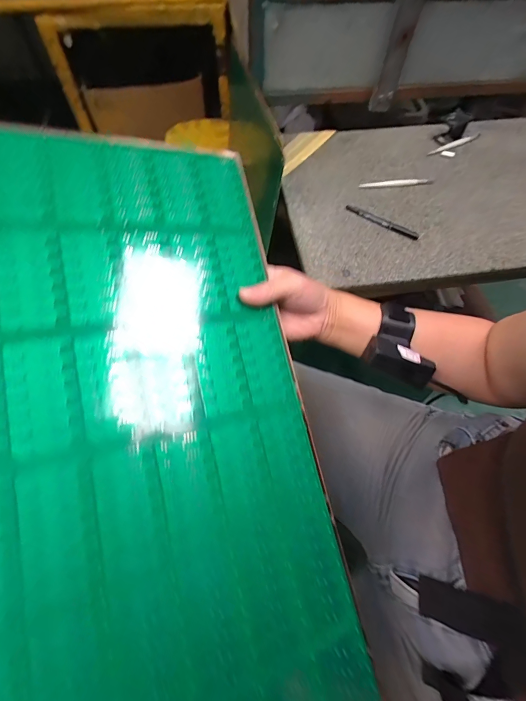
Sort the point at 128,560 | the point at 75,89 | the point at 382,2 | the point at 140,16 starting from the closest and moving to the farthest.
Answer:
the point at 128,560
the point at 382,2
the point at 140,16
the point at 75,89

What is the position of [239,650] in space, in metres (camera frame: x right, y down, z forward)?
(-0.016, 0.210, 0.248)

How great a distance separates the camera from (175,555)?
0.815ft

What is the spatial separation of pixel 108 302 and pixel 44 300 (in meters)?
0.04

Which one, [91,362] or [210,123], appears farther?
[210,123]

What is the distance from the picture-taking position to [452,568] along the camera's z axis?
0.33 meters

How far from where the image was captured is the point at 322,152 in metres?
0.74

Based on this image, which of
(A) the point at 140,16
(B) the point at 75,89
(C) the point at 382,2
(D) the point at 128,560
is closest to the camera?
(D) the point at 128,560

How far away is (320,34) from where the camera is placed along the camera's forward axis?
667mm

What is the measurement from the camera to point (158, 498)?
0.26m

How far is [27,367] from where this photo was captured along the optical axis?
24.8cm

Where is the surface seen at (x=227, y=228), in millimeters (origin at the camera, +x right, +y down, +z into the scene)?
(-35, -121, 350)

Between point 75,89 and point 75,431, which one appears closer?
point 75,431

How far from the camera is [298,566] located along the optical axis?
28.3 cm

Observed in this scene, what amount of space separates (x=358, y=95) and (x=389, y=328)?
64.4cm

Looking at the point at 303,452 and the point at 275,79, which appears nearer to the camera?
the point at 303,452

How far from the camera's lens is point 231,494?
27.7 centimetres

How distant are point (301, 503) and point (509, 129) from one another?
3.238 ft

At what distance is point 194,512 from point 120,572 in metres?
0.06

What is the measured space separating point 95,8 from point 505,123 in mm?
1064

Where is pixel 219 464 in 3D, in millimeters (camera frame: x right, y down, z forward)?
(-34, 91, 281)

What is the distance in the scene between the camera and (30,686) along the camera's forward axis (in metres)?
0.20

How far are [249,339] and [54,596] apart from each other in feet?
0.74
